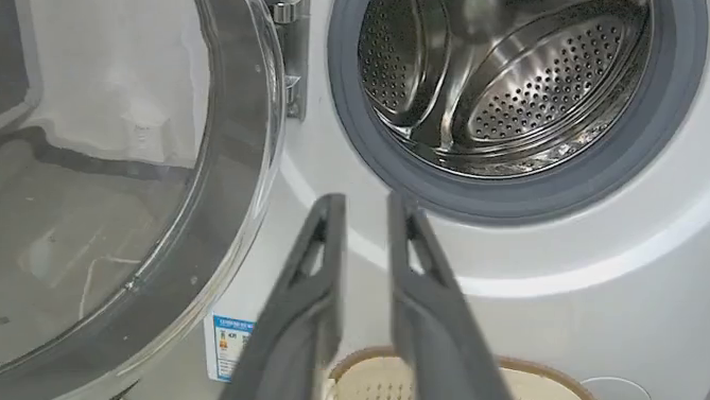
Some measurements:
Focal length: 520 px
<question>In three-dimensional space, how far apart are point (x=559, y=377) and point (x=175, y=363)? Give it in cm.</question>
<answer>Around 50.4 cm.</answer>
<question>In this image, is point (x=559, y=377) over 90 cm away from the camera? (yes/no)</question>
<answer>No</answer>
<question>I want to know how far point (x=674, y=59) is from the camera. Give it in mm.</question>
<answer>That's 434 mm.</answer>
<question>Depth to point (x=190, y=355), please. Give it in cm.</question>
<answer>Estimated at 75.7 cm.</answer>
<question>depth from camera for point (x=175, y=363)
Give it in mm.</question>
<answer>Close to 741 mm.</answer>
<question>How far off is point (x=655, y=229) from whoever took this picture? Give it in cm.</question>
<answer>50.6 cm from the camera.</answer>
